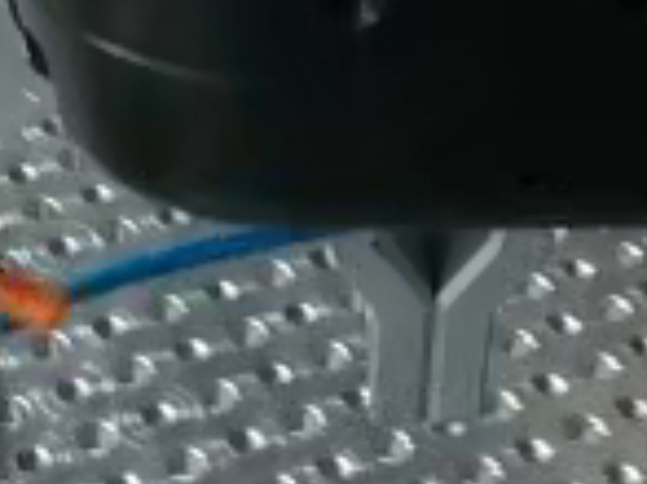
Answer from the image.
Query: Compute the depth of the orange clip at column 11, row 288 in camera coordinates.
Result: Approximately 9.3 cm
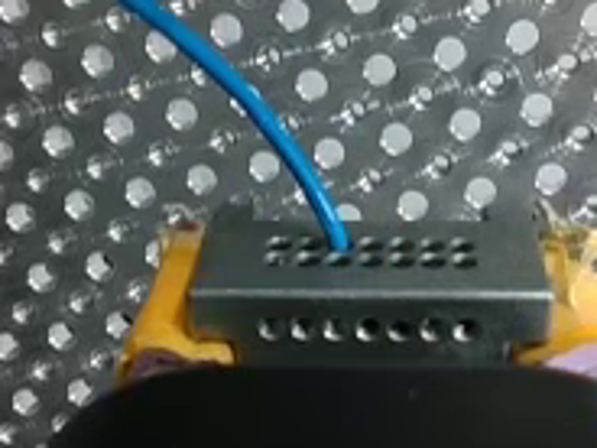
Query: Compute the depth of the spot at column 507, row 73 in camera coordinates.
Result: Approximately 26.2 cm
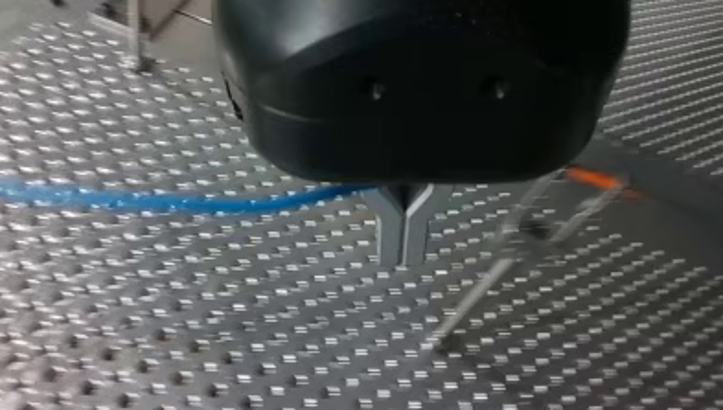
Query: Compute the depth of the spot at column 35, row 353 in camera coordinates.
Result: Approximately 28.9 cm
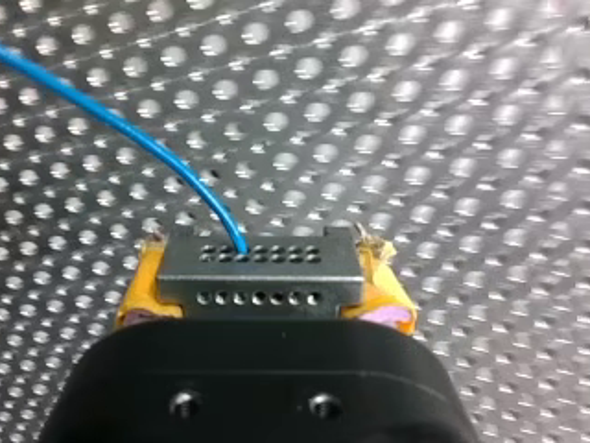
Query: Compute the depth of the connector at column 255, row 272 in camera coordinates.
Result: Approximately 11.6 cm
